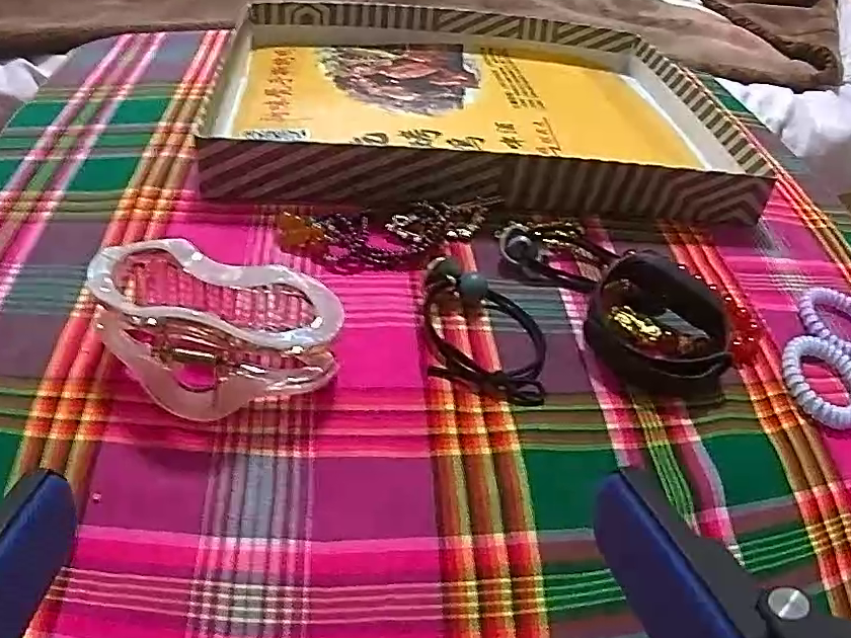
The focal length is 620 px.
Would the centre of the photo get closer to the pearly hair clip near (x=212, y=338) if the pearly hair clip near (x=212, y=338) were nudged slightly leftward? no
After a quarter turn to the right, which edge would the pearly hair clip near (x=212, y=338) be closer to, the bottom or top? top
